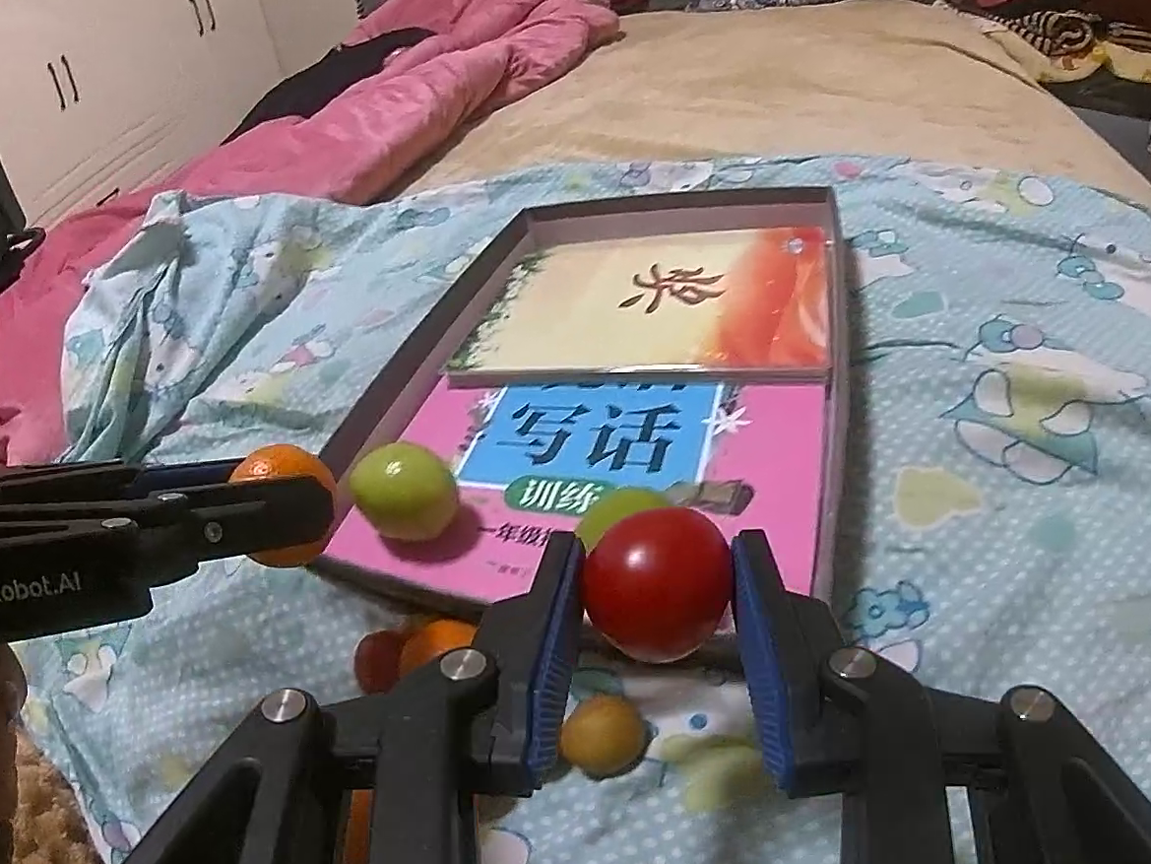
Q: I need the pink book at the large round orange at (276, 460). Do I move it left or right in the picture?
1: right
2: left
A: 2: left
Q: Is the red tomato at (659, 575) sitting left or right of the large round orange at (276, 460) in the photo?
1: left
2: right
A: 2: right
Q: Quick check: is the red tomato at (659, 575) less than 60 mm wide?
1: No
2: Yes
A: 2: Yes
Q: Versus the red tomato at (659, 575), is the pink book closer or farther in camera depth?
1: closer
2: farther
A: 2: farther
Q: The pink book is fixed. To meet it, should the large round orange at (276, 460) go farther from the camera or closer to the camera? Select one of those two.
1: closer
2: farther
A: 2: farther
